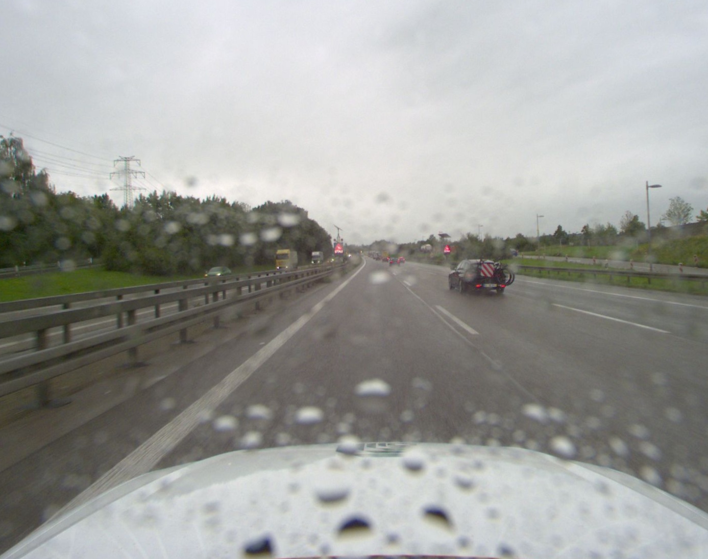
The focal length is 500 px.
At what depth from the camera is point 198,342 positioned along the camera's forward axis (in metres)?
9.59

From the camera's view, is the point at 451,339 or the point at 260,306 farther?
the point at 260,306

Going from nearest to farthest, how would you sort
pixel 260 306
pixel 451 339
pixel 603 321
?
pixel 451 339, pixel 603 321, pixel 260 306

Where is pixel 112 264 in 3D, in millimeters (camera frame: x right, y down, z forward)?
(-29497, -1839, 61804)

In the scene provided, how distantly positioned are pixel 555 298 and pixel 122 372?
1470 centimetres

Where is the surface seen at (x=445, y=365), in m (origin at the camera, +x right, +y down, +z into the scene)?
(1.30, 1.19, 6.99)

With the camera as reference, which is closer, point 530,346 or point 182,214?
point 530,346

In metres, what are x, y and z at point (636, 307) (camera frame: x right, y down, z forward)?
(8.36, 0.79, 14.39)

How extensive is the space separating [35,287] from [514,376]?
46.9 metres

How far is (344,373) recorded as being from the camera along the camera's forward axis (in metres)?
6.75

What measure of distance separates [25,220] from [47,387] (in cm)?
7597

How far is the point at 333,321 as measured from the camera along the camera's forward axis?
479 inches

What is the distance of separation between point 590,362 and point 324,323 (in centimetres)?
642

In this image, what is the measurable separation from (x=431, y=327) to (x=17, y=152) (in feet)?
270

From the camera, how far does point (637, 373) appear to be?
6.36 metres

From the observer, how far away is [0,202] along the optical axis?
6140 cm

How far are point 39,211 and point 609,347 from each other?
3193 inches

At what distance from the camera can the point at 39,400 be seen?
5612 millimetres

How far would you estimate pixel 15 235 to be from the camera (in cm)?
6213

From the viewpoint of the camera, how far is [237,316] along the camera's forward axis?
1394 centimetres

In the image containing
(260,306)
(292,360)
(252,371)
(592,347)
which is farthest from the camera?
(260,306)

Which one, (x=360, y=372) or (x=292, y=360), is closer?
(x=360, y=372)

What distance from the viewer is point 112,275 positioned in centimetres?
5714
